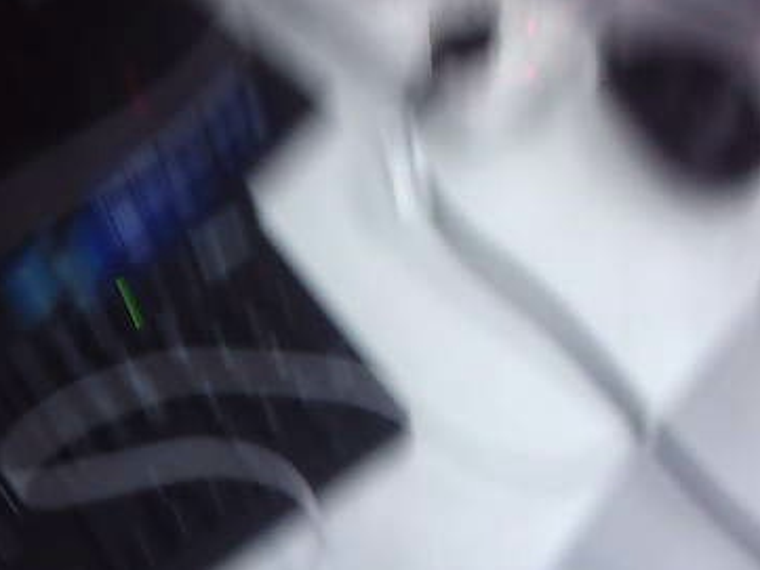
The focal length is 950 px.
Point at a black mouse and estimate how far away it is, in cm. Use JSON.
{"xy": [687, 93], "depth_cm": 47.8}
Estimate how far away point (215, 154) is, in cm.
51.2
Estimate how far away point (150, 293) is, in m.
0.454
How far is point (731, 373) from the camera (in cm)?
49.1
